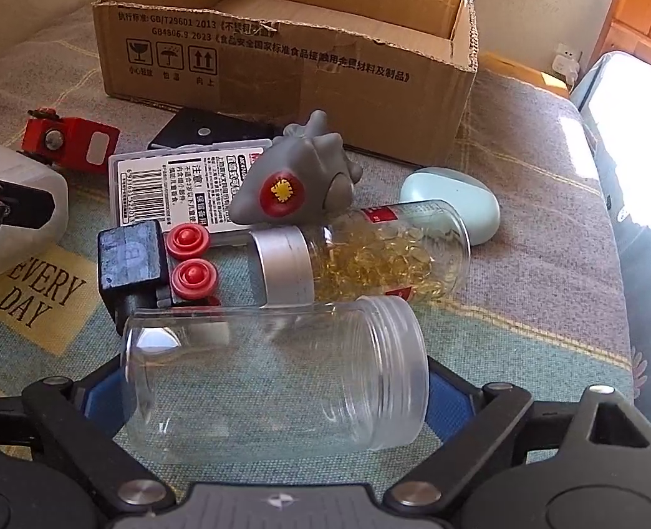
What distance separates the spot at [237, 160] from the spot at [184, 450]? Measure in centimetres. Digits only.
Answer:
16.2
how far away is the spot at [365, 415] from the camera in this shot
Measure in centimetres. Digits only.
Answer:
11.5
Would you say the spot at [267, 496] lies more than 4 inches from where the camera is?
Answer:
No
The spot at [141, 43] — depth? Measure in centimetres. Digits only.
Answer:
26.5
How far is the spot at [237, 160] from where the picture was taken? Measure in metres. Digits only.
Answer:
0.233
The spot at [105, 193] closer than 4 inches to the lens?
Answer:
No
